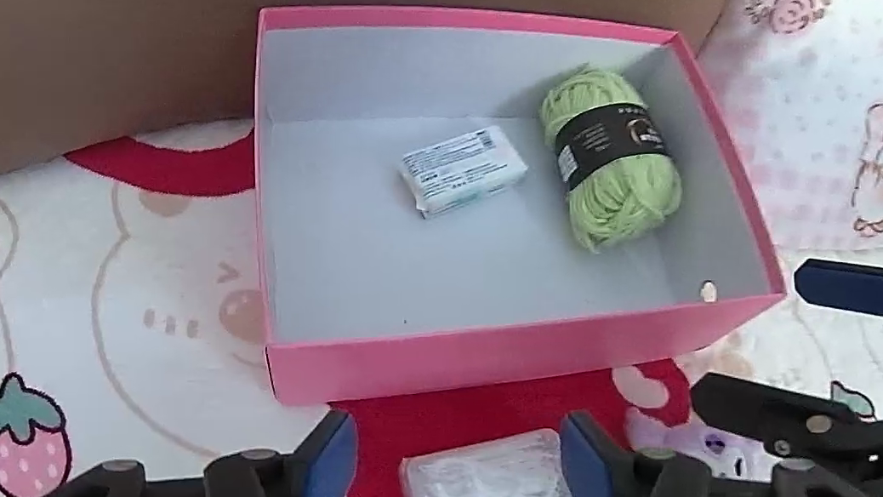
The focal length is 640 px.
> Any idea how wide the white packet seen at (x=464, y=171) is? In mm, please. A rough figure will do.
Approx. 46 mm
> Which has more distance from the camera: the white packet seen at (x=464, y=171) or the pink box seen at (x=515, y=347)?
The white packet
> What distance separates the bear-print blanket seen at (x=21, y=279) from the camera? In mm, please. A rough figure will do.
Approx. 341 mm
